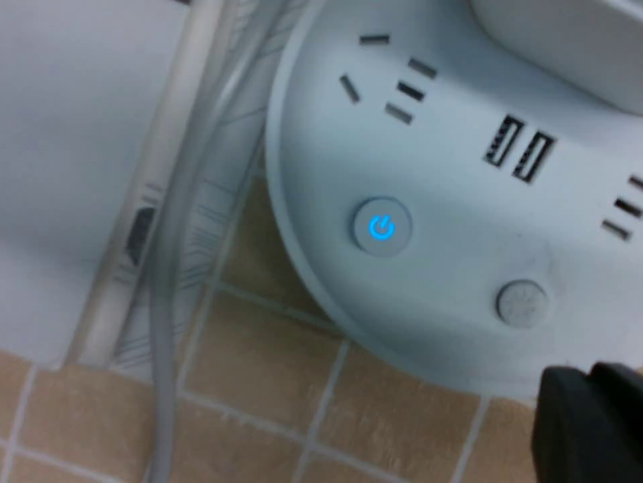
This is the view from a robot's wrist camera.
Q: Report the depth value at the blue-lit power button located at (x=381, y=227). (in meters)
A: 0.157 meters
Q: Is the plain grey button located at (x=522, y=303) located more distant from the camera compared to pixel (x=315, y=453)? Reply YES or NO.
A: NO
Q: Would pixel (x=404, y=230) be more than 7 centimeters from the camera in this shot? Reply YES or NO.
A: YES
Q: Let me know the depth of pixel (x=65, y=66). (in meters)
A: 0.164 meters
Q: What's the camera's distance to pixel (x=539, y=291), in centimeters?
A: 15.4 centimeters
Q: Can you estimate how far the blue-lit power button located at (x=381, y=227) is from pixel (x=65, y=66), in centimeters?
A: 9.2 centimeters
